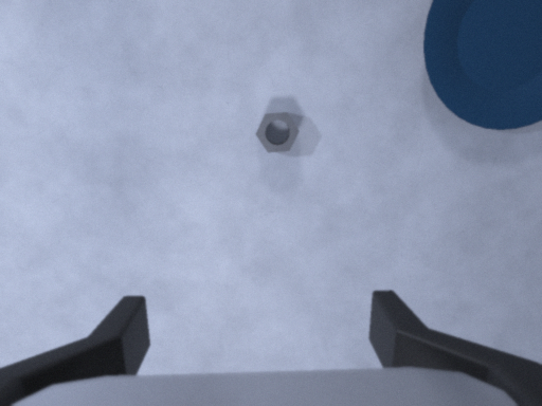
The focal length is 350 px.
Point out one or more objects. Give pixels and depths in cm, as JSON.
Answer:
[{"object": "plate", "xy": [486, 60], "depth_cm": 35.0}, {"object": "nut", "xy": [287, 142], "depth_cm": 35.4}]

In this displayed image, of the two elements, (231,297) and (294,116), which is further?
(231,297)

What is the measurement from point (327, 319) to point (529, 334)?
0.26 m

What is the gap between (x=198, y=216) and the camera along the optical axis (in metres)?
0.40

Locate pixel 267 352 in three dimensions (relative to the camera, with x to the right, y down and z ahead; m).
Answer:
(-0.005, 0.190, 0.443)

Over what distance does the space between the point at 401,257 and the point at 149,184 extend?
30.0cm

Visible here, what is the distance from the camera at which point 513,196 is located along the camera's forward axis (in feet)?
1.29

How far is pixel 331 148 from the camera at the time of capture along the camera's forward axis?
1.235ft

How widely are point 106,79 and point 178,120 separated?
0.08 meters

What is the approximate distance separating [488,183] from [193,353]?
405mm

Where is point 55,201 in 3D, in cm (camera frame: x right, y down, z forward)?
(-24.0, -0.2, 38.9)

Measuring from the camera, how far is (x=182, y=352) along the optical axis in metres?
0.44

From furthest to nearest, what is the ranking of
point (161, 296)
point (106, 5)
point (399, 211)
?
point (161, 296)
point (399, 211)
point (106, 5)

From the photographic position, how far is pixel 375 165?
0.38 meters

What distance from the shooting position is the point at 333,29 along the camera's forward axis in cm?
34.5

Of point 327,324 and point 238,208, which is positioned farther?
point 327,324

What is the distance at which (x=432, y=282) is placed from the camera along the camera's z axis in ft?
1.38

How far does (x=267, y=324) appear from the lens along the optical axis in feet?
1.42
